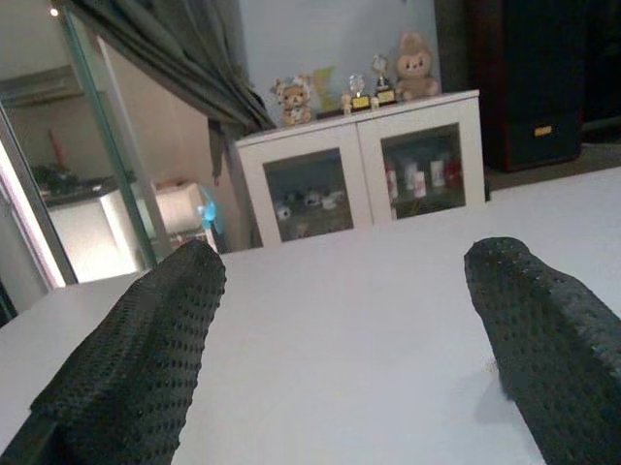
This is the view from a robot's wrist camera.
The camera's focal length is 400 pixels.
Estimate how far point (290, 201) lies from point (327, 88) in the physical scene. (Unit: cm) 40.0 cm
From this vantage point, how far off is point (328, 218) in cm? 116.0 cm
depth of point (290, 201)
(Unit: cm) 113.6 cm
camera to point (319, 140) distance pls
(Unit: cm) 106.5 cm
